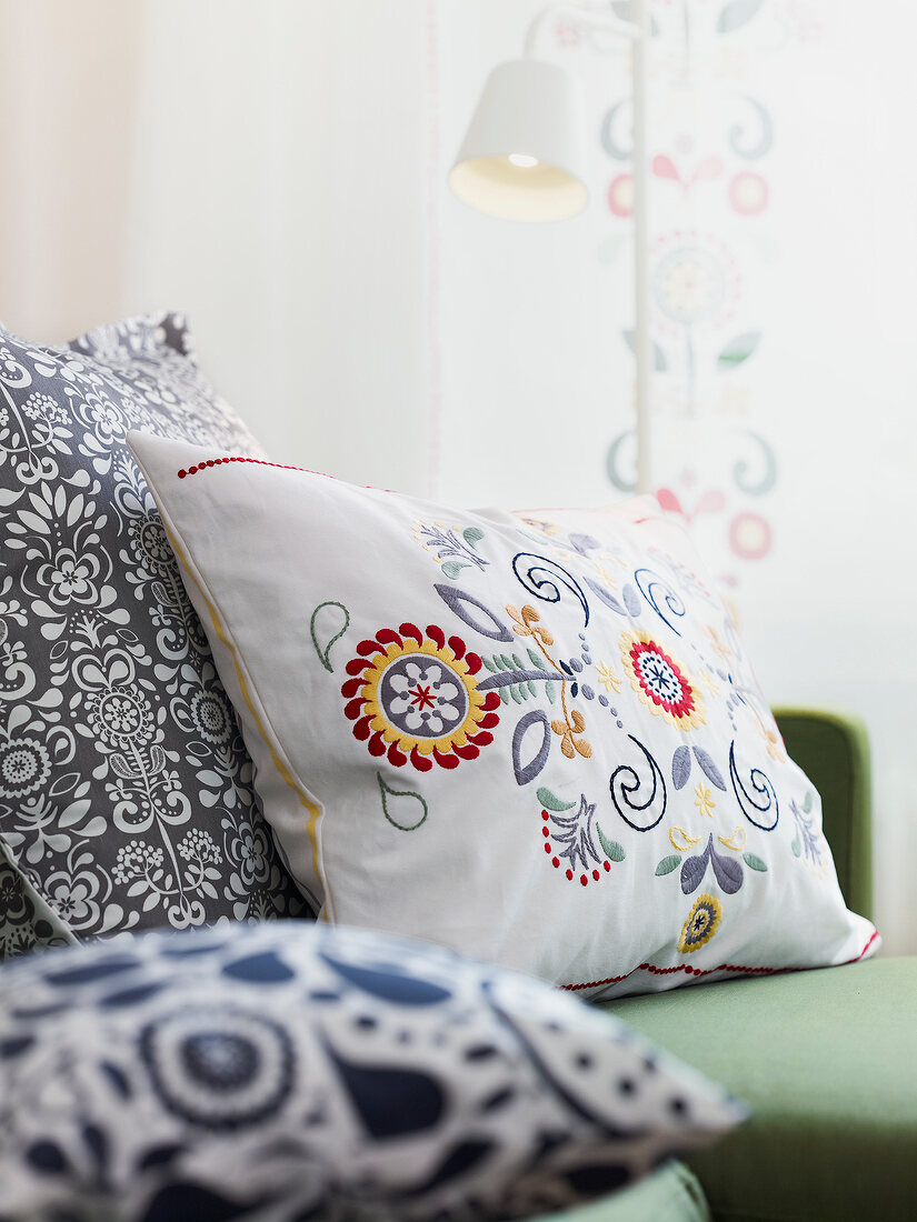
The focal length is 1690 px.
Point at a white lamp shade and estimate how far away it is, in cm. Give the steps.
Pixel: (525, 137)
Opposite edges: (511, 219), (540, 61)
Apparent size = sqrt((540 - 511)**2 + (219 - 61)**2) = 161 px
True size ~ 18.4 cm
Distance = focal length * true size / apparent size = 1690 * 18.4 / 161 = 193.1 cm
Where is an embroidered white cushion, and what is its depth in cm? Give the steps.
Pixel: (508, 728)
Opposite edges: (129, 440), (863, 953)
Apparent size = sqrt((863 - 129)**2 + (953 - 440)**2) = 896 px
True size ~ 60.6 cm
Distance = focal length * true size / apparent size = 1690 * 60.6 / 896 = 114.3 cm
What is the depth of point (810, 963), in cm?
128.7
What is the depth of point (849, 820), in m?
1.69
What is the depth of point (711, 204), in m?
2.25
